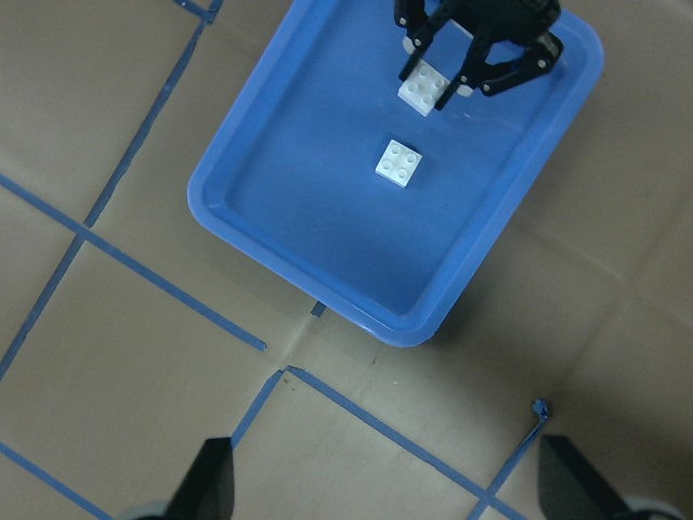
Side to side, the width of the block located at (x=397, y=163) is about 3 centimeters.
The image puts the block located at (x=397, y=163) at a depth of 47 centimeters.
